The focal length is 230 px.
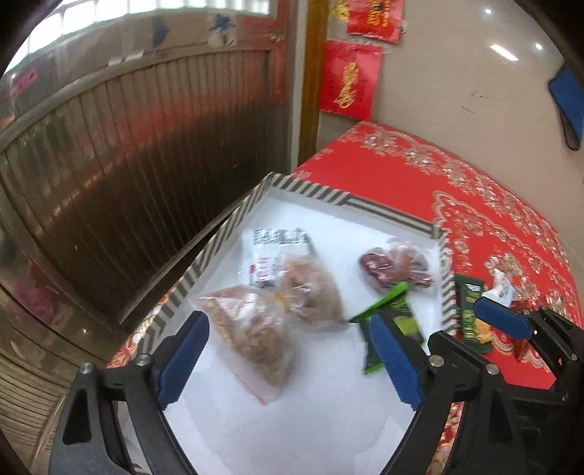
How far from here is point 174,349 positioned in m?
0.076

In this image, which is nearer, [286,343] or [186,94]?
[286,343]

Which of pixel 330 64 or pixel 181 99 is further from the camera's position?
pixel 330 64

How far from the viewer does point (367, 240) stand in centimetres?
23.9

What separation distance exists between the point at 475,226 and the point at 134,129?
0.578m

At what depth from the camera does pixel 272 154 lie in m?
0.638

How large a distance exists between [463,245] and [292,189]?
10.01 inches

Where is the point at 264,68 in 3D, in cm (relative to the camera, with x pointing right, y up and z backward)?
(-5.9, 44.6, -40.7)

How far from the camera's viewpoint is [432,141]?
1.679ft

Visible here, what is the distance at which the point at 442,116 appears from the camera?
44.4 centimetres

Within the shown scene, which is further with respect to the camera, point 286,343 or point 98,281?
point 98,281

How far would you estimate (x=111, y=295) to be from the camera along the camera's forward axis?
32.5cm

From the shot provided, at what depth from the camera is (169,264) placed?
455 mm

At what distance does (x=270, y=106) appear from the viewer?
0.514m

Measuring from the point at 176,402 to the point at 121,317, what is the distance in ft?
1.148

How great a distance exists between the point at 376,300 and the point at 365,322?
0.045 meters

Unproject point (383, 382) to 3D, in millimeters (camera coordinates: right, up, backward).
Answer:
(76, -104, -146)
